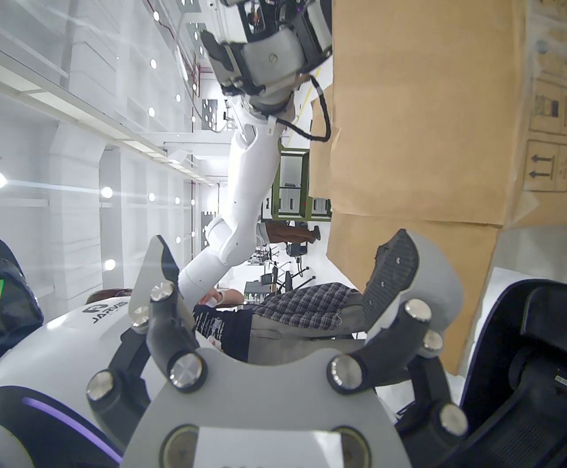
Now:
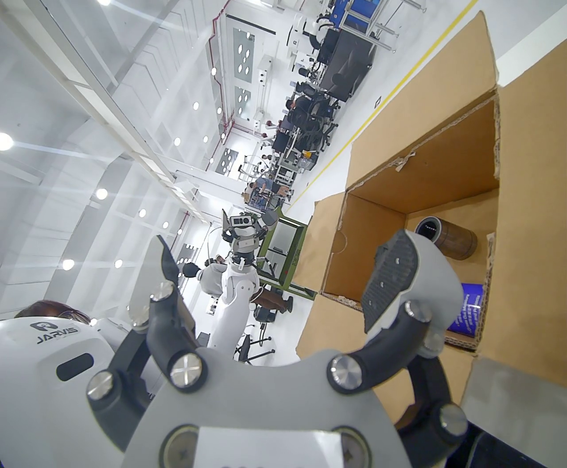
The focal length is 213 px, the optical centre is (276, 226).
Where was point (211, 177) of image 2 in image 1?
[200, 136]
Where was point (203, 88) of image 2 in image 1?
[153, 40]
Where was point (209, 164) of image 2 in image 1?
[192, 123]
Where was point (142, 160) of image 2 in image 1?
[127, 144]
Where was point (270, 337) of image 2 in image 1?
[308, 267]
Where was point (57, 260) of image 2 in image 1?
[99, 264]
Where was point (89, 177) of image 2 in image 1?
[88, 181]
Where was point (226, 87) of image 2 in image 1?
[176, 28]
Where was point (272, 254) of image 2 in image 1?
[286, 191]
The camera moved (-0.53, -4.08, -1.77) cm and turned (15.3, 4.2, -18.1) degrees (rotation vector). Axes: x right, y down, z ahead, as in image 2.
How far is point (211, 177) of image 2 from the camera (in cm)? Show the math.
In image 1: (200, 136)
Lens distortion: small
Without the rotation = (200, 136) rotated by (-15.3, -4.2, 18.1) degrees = (211, 176)
Parallax in y = 176 - 177 = -1 px, too small to triangulate
Depth ≈ 610.6 cm
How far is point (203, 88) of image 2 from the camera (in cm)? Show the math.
In image 1: (153, 40)
Lens distortion: too large to triangulate
Depth ≈ 564.6 cm
